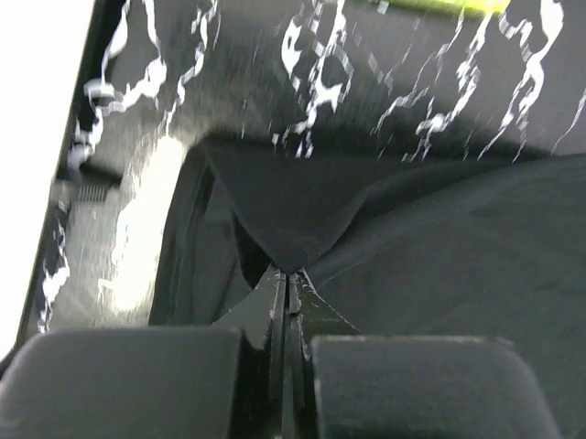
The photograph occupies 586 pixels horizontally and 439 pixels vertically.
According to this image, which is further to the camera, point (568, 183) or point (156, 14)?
point (568, 183)

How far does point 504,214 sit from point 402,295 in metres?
0.11

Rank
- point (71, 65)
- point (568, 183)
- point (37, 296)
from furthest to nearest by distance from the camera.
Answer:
1. point (568, 183)
2. point (37, 296)
3. point (71, 65)

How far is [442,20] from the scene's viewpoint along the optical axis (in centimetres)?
23.7

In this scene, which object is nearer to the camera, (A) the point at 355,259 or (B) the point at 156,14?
(B) the point at 156,14

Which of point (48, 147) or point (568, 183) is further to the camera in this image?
point (568, 183)

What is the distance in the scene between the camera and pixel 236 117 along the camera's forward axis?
0.24m

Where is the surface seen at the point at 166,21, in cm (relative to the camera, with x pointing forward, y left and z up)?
(21.4, 7.8, 12.2)

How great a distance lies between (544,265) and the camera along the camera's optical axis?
1.024 feet

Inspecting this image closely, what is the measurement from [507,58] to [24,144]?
0.31 meters

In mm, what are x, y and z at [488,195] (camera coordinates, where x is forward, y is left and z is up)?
(276, -151, 22)

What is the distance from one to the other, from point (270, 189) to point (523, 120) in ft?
0.65

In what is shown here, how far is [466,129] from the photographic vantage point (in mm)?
263

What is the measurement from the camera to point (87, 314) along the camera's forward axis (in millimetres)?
265

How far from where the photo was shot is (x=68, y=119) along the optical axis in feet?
0.68

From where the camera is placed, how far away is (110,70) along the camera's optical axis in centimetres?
21.7

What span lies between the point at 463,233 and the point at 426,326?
8.7 centimetres

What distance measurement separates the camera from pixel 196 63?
0.22m

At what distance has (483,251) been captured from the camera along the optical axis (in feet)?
0.98

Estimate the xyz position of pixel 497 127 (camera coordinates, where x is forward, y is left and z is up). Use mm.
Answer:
(267, -153, 72)

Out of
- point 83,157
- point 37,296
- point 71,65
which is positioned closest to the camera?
point 71,65

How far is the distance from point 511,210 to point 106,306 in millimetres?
328

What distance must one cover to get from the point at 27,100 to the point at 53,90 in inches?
0.58
